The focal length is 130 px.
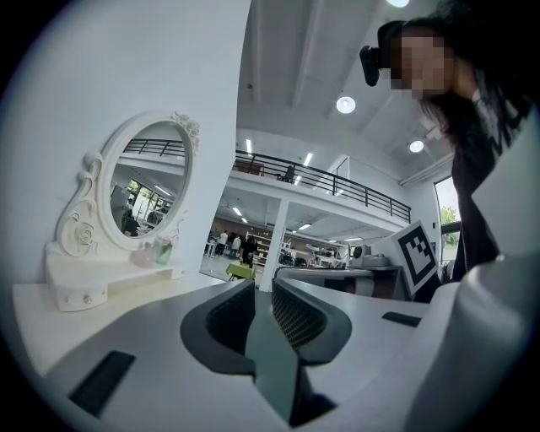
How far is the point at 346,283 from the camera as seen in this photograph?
105 mm

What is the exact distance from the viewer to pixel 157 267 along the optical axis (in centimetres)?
45.1

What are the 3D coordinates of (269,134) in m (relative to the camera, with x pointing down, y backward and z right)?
(-3.049, -4.301, 0.042)

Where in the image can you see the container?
(144, 256)

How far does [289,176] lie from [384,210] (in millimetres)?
3669

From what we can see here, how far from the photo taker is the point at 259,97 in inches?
131.50

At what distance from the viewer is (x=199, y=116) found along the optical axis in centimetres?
55.5

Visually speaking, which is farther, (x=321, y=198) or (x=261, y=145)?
(x=261, y=145)

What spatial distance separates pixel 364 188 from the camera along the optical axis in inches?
146.99

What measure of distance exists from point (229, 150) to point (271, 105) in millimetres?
3831

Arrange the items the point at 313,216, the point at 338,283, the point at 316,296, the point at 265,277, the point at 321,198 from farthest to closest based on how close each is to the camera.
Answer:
the point at 313,216 → the point at 321,198 → the point at 265,277 → the point at 338,283 → the point at 316,296

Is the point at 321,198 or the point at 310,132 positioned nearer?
the point at 321,198

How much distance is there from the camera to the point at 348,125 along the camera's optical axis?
11.308ft

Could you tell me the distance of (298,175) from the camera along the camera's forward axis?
3.787 m

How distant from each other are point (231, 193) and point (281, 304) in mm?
3984

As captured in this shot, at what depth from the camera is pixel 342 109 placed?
2534mm

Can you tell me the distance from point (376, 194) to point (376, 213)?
90.2 centimetres

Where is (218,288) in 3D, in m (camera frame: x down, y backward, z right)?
(0.054, -0.083, -0.037)
